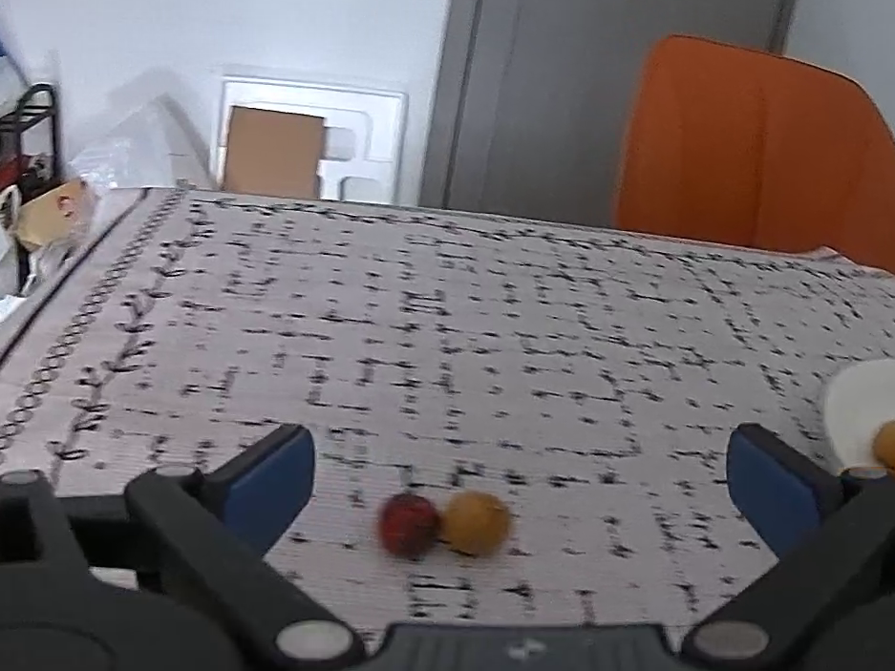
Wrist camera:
Which direction, right or left as seen in the image, should the red fruit @ [406, 520] be nudged to get it farther from the yellow fruit @ [894, 443]?
(A) left
(B) right
(A)
If this photo were rotated 90 degrees clockwise, would the brownish fruit @ [475, 520] be above or below the yellow fruit @ [894, 443]?
(A) below
(B) above
(B)
